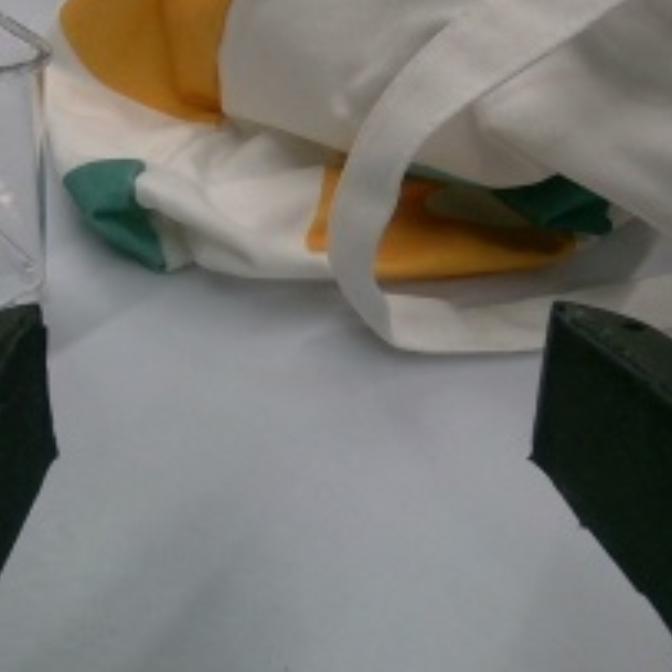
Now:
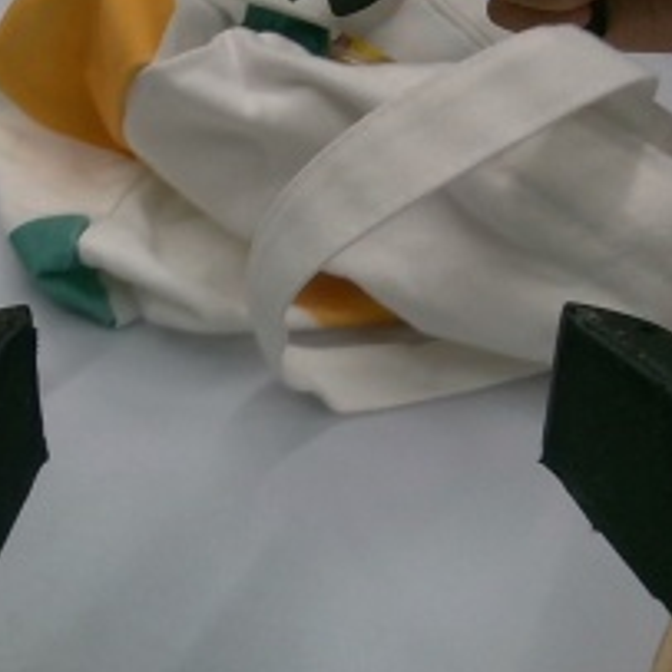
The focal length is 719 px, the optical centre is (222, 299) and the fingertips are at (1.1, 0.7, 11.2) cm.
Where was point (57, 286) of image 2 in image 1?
[111, 226]
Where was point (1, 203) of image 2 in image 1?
[55, 149]
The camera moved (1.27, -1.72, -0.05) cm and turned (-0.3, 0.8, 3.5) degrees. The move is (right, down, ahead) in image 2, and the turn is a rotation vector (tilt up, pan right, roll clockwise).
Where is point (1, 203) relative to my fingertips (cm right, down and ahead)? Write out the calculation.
Match in image 1: (55, 149)
Lens distortion: small
With the camera's turn undone = (55, 149) rotated by (0.3, -0.8, -3.5) degrees = (35, 155)
Disparity in y = 155 - 203 = -48 px
Pixels from centre = 155 - 299 = -144 px
Depth = (focal length * move down - pixels from centre * move ahead) / disparity = (719 * (-1.72) - (-144) * (-0.05)) / (-48) = (-1236.68 - 7.2) / (-48) = -1243.88 / (-48) = 25.9 cm
Right of the camera = (x - centre x) * depth / focal length = (1 - 222) * 25.9 / 719 = -8.0 cm
Down from the camera = (y - centre y) * depth / focal length = (203 - 299) * 25.9 / 719 = -3.5 cm
From the fingertips = (right, down, depth) - fingertips = (-8.0, -3.5, 25.9) - (1.1, 0.7, 11.2) = (-9.1, -4.2, 14.7) cm
Between the fingers? no
